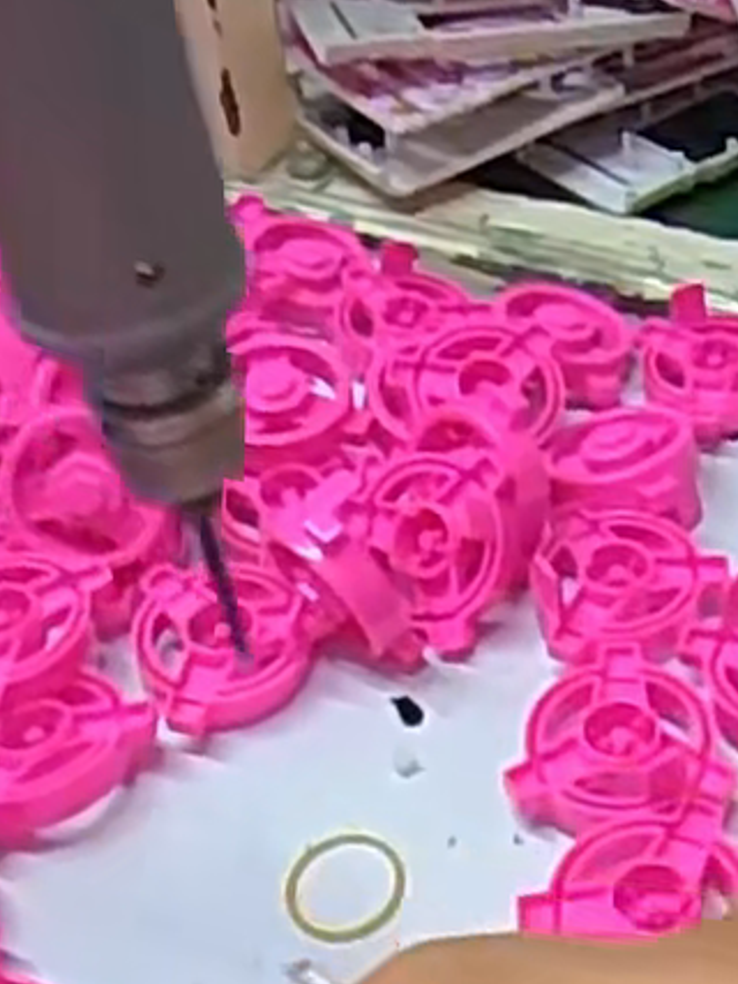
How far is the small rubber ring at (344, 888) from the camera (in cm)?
39.1
